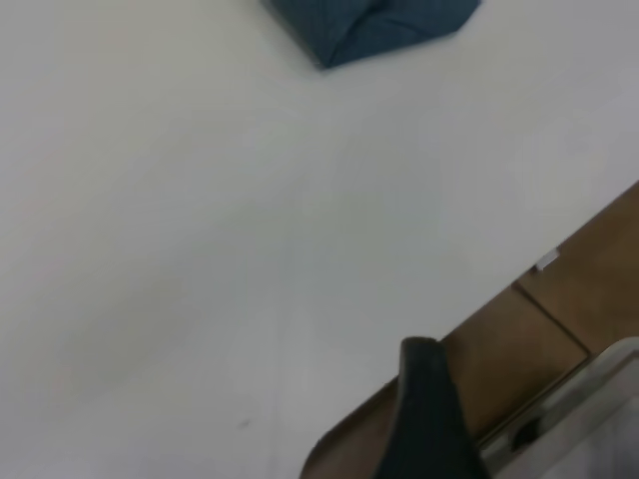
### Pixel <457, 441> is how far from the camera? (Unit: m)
0.088 metres

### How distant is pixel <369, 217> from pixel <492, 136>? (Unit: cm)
11.4 centimetres

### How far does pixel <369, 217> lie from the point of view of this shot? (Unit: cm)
43.7 centimetres

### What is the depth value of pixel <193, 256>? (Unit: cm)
42.2 centimetres

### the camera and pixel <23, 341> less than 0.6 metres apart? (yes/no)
yes

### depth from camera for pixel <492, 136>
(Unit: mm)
461 millimetres

